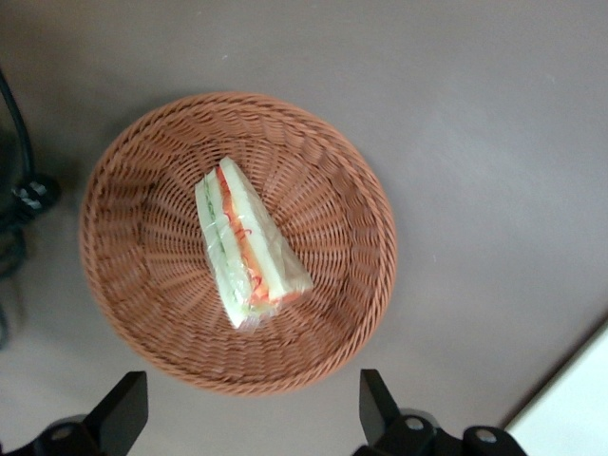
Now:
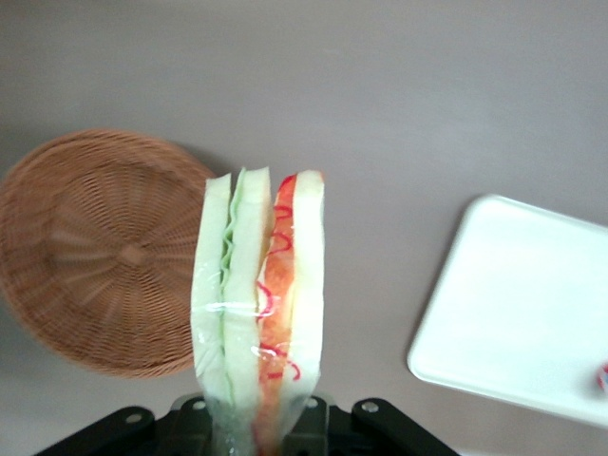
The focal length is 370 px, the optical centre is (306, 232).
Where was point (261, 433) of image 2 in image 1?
moved
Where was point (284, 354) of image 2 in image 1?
moved
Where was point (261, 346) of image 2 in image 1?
moved
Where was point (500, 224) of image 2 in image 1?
out of view
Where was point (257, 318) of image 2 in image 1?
moved
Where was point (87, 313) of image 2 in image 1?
[162, 299]
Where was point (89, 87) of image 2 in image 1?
[245, 44]
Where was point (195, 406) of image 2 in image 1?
on the gripper
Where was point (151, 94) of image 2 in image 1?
[315, 71]
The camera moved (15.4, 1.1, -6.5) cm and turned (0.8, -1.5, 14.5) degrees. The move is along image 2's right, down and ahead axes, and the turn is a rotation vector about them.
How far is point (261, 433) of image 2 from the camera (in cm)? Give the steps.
In image 1: it moved, so can't triangulate
Depth ≈ 10.8 cm
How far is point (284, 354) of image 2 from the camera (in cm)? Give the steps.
In image 1: it moved, so can't triangulate
Depth ≈ 11.4 cm
